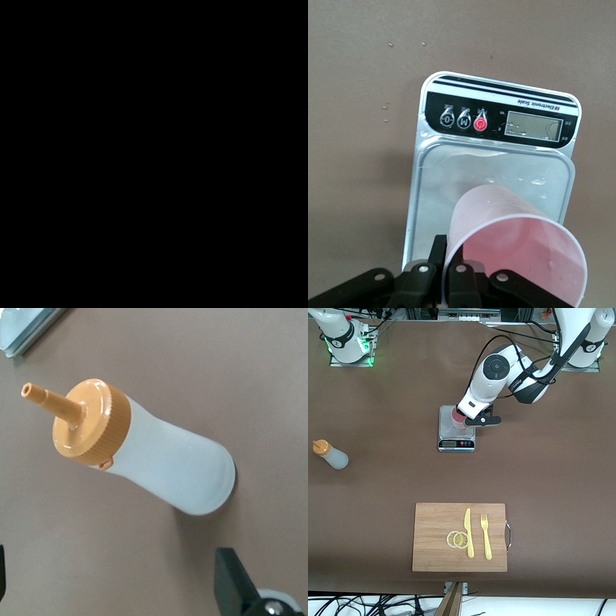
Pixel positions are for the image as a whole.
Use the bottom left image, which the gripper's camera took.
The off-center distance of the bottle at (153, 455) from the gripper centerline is 1in right.
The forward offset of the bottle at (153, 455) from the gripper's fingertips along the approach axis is 3in.
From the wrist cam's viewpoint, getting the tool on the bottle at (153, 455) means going up.
